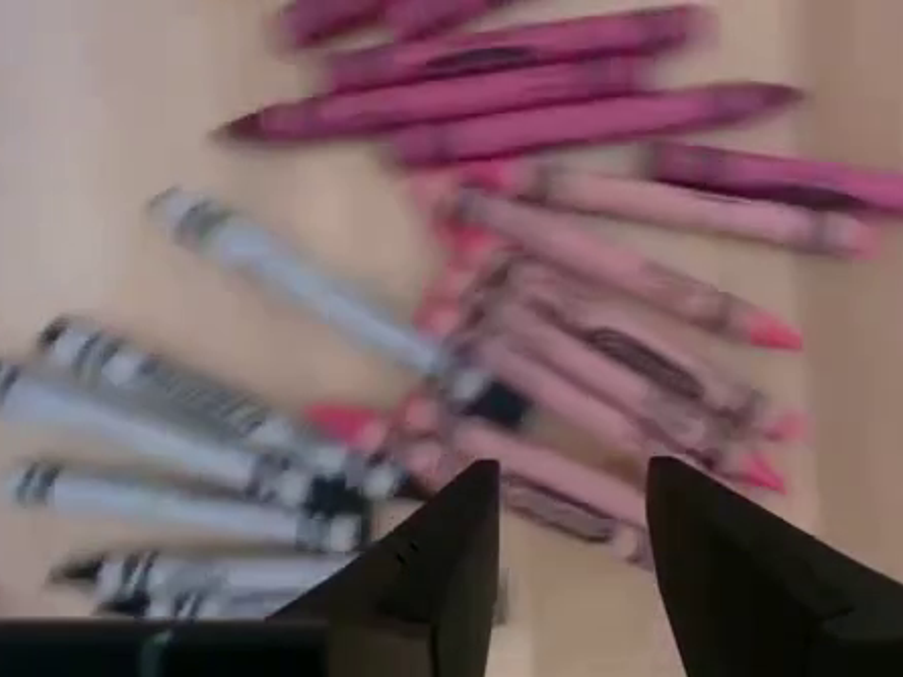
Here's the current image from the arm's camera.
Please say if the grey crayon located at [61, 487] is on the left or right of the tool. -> left
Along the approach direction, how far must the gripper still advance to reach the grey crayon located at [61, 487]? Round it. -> 4 centimetres
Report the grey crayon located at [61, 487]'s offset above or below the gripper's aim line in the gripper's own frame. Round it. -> 2 centimetres down
